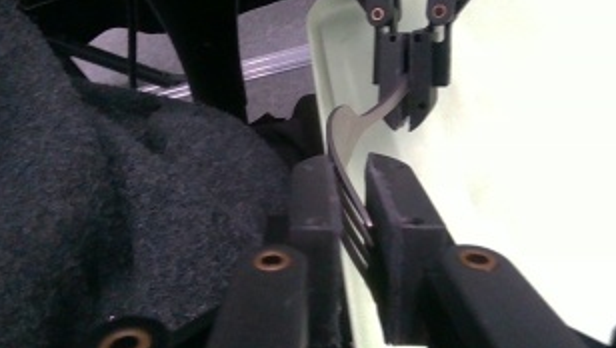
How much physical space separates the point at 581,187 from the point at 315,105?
0.780ft

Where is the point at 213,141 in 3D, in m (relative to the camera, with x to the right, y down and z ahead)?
(-0.065, -0.023, 0.298)

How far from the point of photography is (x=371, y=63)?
30.1cm

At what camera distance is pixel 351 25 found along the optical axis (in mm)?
330

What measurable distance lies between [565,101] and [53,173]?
26.8 cm

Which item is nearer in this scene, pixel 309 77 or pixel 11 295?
pixel 11 295

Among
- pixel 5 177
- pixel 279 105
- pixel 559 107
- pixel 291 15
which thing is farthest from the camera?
pixel 291 15

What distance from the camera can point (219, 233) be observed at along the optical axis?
0.715 feet

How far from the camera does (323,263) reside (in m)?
0.08

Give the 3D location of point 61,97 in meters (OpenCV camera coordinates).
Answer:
(-0.130, -0.041, 0.227)

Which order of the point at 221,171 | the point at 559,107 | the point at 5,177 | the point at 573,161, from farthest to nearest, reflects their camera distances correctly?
the point at 221,171 → the point at 559,107 → the point at 573,161 → the point at 5,177

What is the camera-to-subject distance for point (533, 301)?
62 millimetres

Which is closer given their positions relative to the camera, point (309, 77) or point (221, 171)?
point (221, 171)

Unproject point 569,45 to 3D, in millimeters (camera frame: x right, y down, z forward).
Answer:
(162, -80, 265)

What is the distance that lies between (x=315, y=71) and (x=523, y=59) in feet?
0.43

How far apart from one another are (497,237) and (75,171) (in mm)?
203

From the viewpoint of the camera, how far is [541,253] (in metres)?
0.20

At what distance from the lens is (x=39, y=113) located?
0.21m

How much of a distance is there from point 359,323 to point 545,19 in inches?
9.16

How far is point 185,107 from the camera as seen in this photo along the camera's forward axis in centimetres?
32.8

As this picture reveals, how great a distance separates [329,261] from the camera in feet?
0.26

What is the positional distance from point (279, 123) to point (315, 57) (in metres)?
0.11

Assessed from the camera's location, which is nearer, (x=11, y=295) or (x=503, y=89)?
(x=11, y=295)
